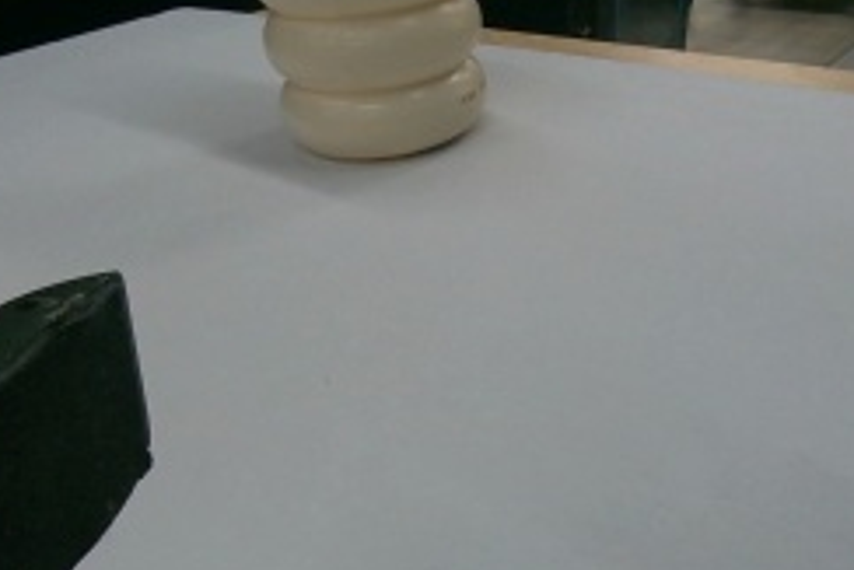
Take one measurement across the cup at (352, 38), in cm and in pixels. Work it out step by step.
Real span ≈ 9.7 cm
Edge pixels: (268, 57), (477, 11)
Apparent span = √((477 − 268)² + (57 − 11)²) = 214 px
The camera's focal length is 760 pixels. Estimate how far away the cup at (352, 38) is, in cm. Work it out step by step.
Depth = focal length × real span / apparent span = 760 × 9.7 / 214 = 34.4 cm
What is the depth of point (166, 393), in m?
0.23
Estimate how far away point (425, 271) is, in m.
0.27
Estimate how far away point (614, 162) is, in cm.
33.8
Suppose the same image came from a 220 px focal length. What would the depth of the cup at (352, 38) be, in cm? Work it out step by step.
Depth = focal length × real span / apparent span = 220 × 9.7 / 214 = 10.0 cm
